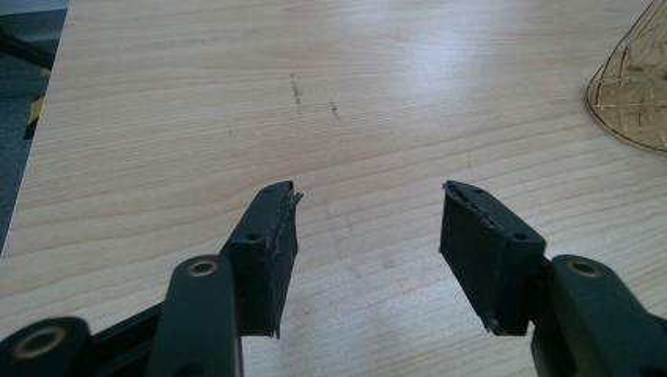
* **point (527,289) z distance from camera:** 75 millimetres
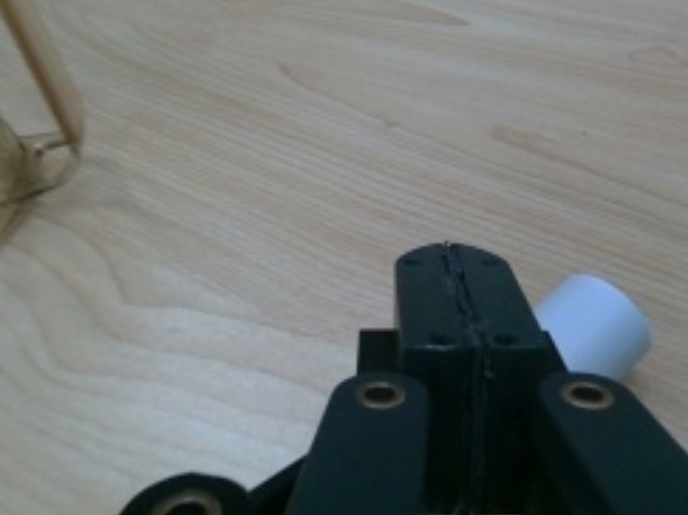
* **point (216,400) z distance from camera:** 164 millimetres
